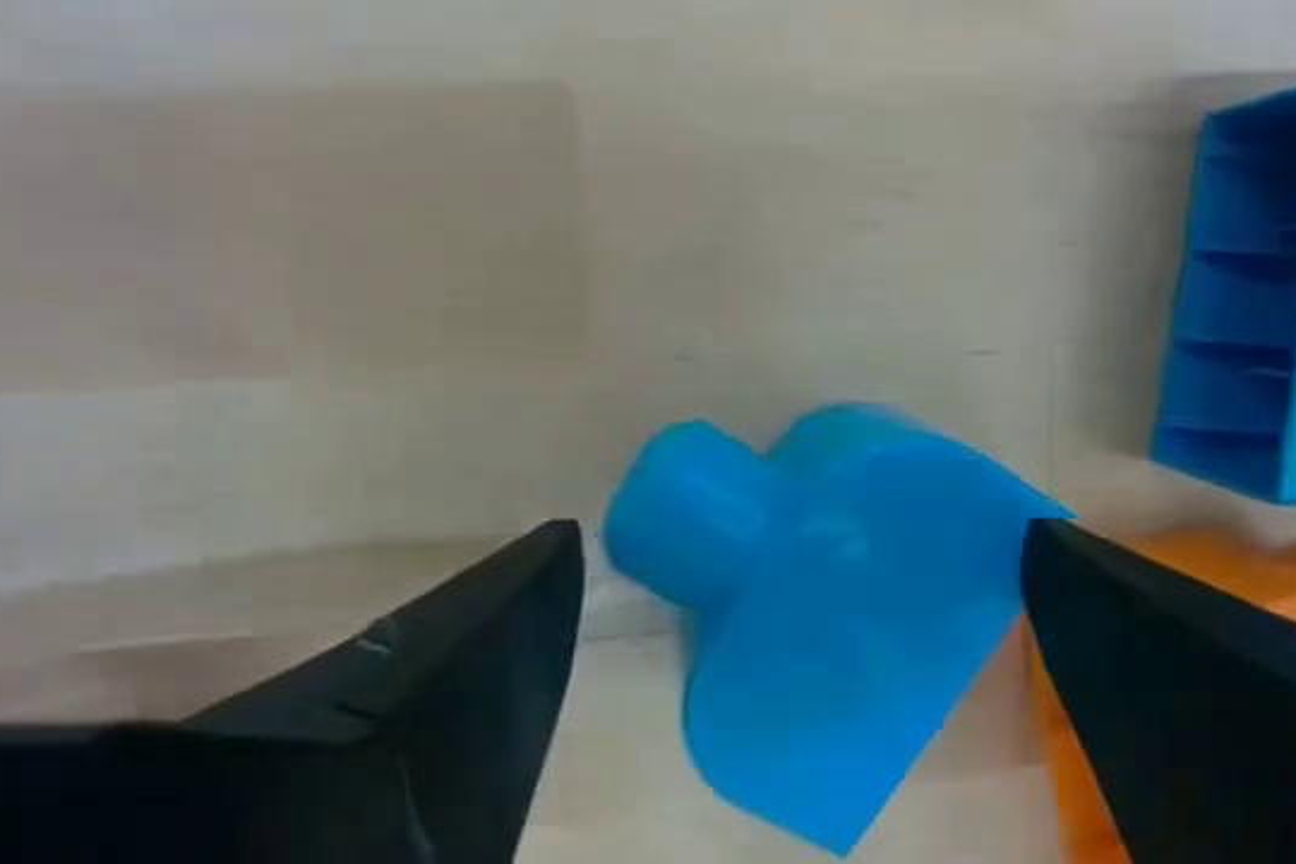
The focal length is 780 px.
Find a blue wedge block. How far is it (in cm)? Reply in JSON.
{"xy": [822, 610], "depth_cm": 11.0}
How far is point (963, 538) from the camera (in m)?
0.111
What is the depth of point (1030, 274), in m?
0.134
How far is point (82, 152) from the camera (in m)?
0.110
